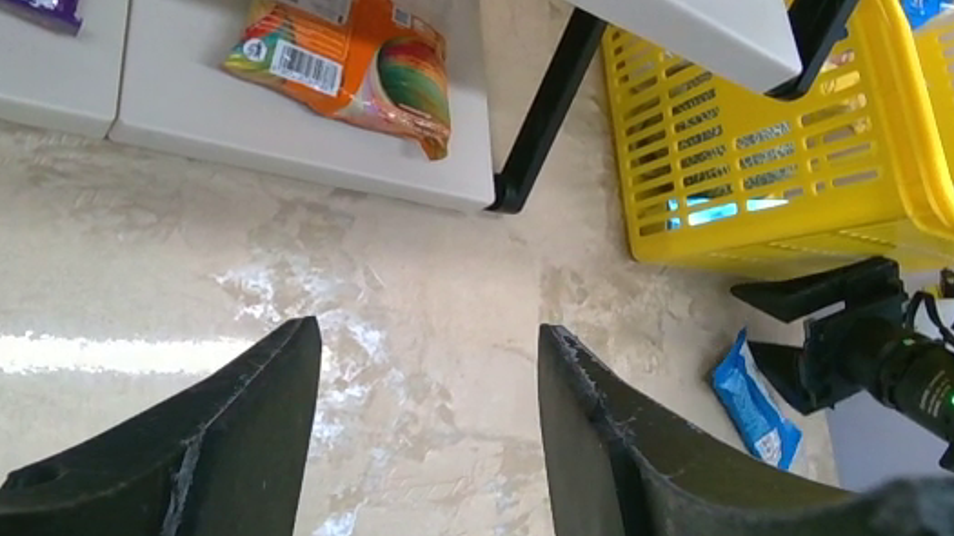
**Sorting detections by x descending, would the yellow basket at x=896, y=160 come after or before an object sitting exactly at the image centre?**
Before

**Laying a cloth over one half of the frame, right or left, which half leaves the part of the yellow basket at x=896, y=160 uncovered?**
Left

